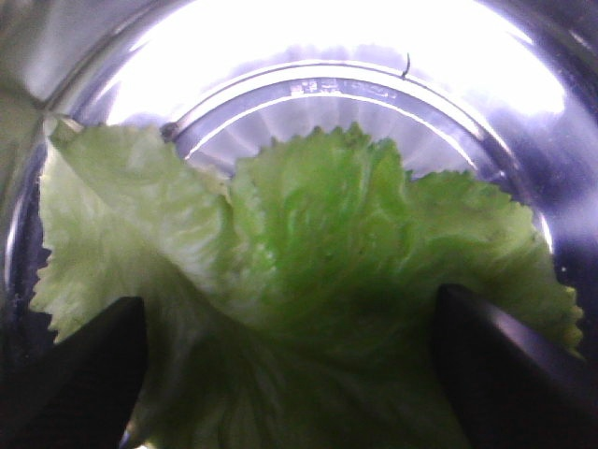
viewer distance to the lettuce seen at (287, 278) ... 10 cm
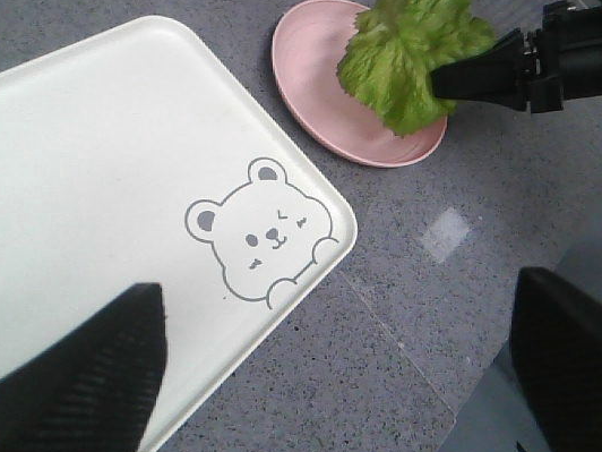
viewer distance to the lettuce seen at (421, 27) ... 47 cm
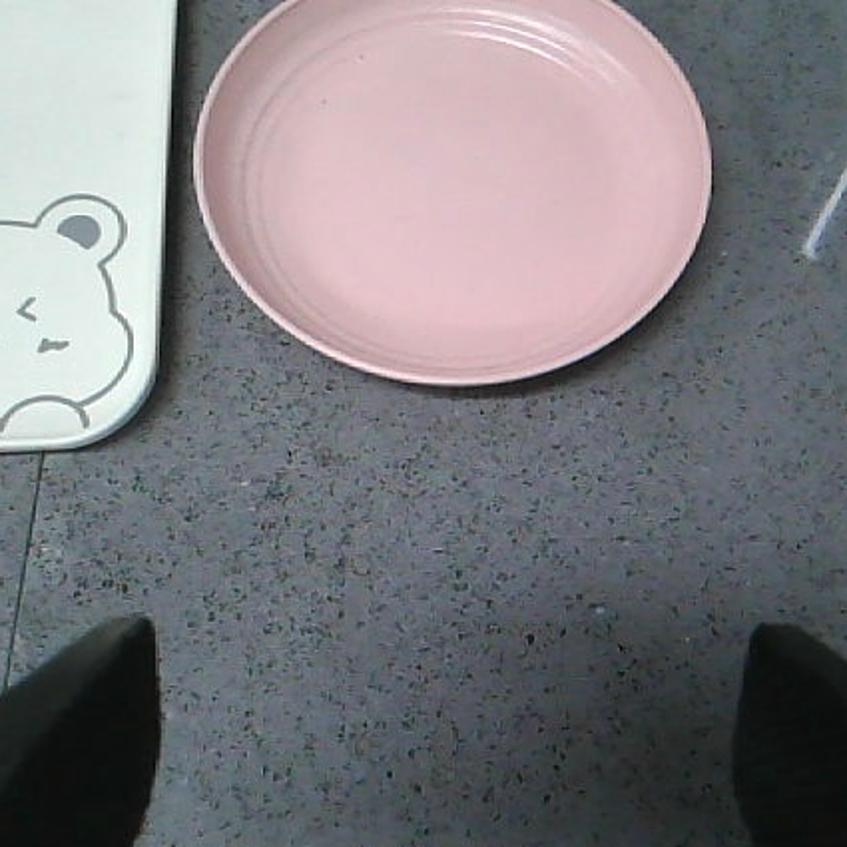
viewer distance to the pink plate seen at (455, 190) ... 40 cm
